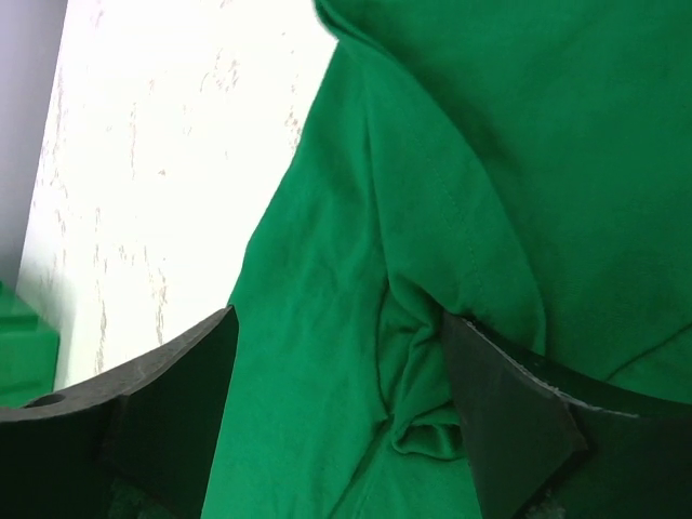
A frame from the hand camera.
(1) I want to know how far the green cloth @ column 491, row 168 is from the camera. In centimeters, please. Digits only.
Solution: 14.0
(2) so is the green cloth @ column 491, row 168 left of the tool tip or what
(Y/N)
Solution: N
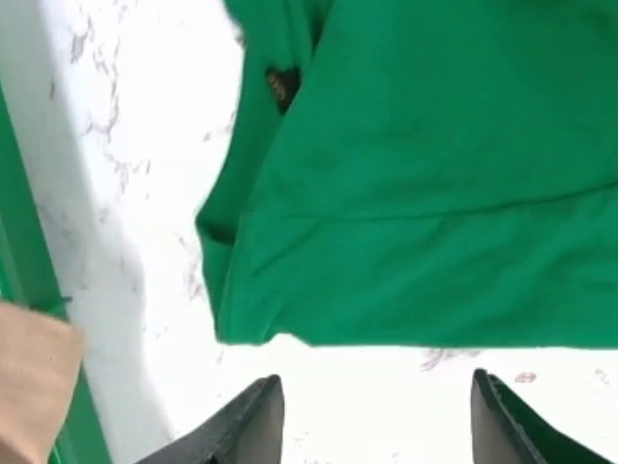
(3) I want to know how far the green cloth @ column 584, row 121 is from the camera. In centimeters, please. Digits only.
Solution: 27.3
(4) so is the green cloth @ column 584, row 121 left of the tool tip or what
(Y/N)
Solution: N
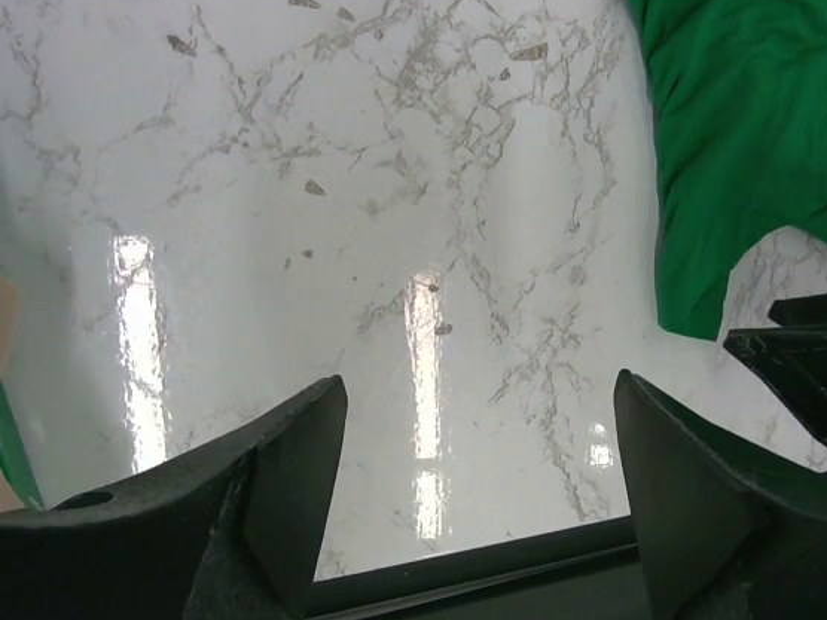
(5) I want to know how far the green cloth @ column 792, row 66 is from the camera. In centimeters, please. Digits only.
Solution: 37.7
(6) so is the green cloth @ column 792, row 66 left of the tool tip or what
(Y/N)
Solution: N
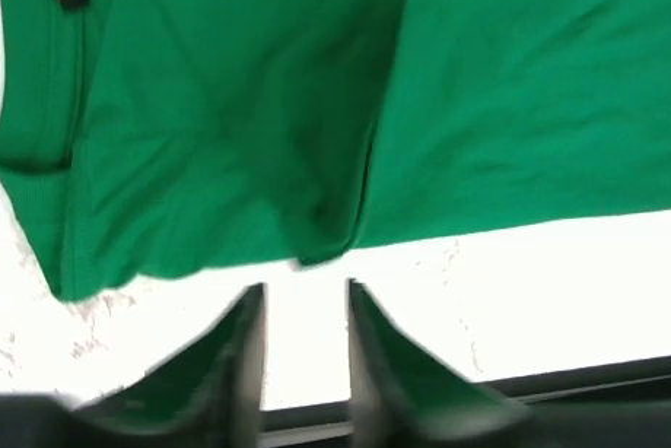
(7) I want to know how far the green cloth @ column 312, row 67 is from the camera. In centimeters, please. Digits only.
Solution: 20.9
